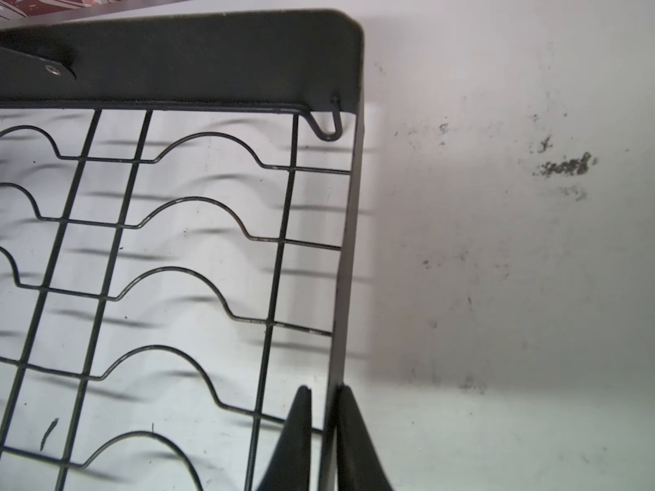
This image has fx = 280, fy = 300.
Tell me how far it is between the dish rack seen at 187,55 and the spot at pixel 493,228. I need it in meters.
0.169 m

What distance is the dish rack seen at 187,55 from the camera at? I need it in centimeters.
12.8 cm

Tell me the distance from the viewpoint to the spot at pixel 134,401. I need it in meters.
0.140 m

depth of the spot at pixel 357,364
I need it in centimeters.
13.7 cm

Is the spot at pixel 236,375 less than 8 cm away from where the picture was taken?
No

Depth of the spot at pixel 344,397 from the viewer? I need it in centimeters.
8.5 cm

